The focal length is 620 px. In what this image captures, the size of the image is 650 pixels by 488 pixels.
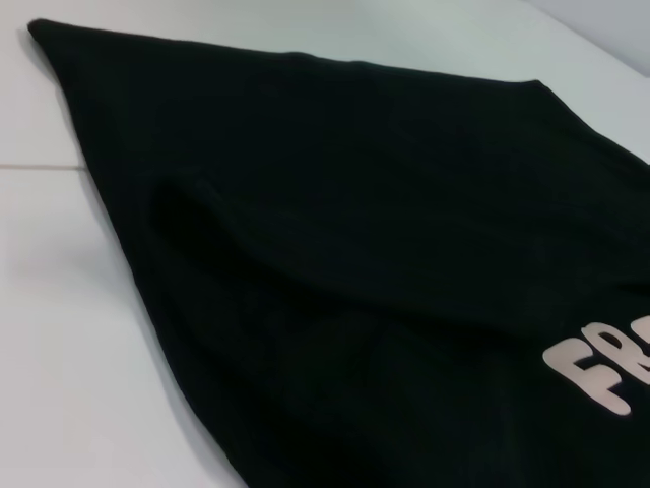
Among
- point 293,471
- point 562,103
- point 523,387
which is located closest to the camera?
point 293,471

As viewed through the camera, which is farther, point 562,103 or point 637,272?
point 562,103

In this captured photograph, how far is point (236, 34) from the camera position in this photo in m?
0.54

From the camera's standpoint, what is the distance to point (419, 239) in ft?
1.20

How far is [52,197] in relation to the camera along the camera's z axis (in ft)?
0.97

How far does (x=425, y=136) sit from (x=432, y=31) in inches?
12.77

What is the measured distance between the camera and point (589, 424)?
290 mm

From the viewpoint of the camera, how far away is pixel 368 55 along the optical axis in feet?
1.99

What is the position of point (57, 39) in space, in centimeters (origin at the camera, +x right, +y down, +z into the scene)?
(-17.0, -13.6, 40.8)

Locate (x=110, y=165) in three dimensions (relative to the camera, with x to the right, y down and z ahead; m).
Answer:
(-0.108, -0.043, 0.324)

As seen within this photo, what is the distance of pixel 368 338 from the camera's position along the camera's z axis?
0.28 meters

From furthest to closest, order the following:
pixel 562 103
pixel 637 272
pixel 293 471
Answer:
1. pixel 562 103
2. pixel 637 272
3. pixel 293 471

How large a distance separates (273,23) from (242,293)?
386mm

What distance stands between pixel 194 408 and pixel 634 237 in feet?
1.21

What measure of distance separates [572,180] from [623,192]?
5.3 centimetres

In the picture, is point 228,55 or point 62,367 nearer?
point 62,367

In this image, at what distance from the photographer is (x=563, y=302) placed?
360 millimetres

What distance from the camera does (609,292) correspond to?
390mm

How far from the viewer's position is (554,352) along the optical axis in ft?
1.06

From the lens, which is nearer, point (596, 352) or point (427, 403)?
point (427, 403)

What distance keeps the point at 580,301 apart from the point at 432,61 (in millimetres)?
369

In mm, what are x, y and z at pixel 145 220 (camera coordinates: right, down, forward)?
(-83, -13, 297)

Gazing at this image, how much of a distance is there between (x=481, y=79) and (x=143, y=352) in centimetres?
49.5
